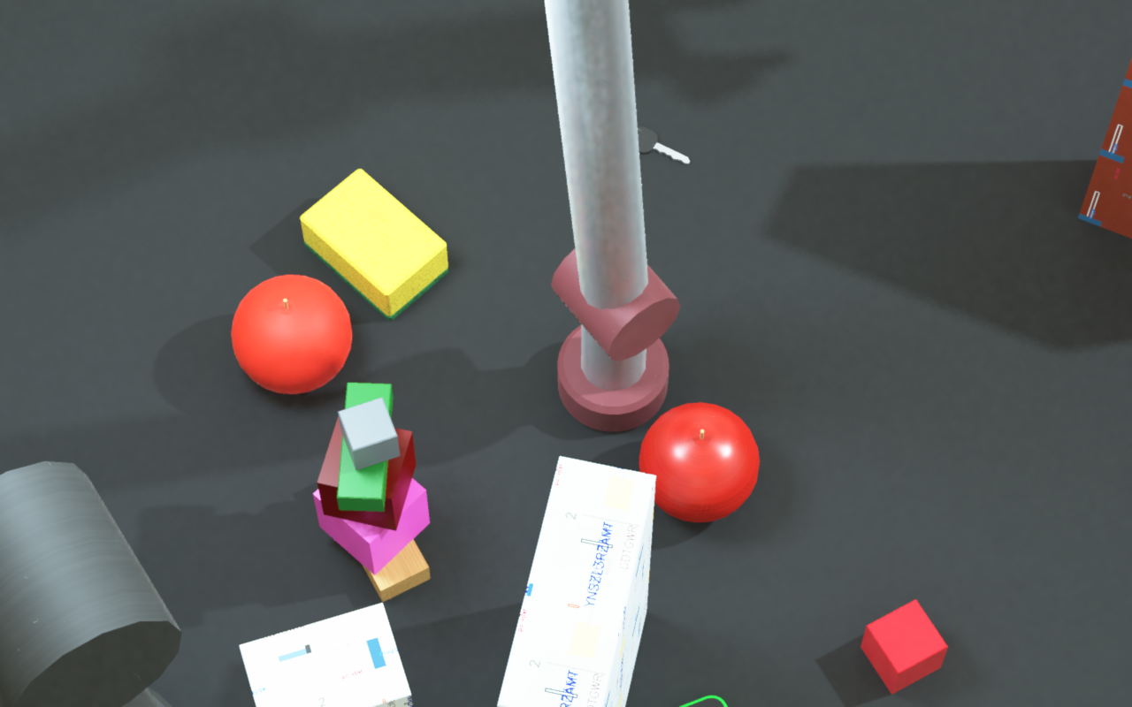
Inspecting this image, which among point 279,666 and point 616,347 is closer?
point 279,666

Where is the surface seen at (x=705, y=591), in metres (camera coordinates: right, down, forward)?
(0.094, 0.162, 1.750)

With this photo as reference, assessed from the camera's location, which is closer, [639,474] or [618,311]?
[639,474]

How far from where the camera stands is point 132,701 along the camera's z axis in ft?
4.933

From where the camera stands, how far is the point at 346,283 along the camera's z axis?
1863 mm

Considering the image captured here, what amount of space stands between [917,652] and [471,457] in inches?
13.32

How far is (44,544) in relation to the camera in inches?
54.93

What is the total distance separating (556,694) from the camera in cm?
148.8

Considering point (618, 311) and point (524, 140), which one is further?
point (524, 140)

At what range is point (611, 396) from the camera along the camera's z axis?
1.781 m

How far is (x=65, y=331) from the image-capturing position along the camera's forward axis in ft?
6.053

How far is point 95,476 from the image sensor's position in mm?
1791

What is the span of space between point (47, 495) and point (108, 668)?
101 millimetres

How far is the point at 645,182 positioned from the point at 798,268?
0.132 m

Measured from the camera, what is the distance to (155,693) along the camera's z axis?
5.517 ft

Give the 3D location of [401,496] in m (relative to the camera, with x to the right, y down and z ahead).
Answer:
(-0.107, 0.093, 1.681)

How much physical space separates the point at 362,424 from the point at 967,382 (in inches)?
18.17

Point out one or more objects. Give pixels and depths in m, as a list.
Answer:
- block (369,433): 1.615 m
- cube (904,646): 1.689 m
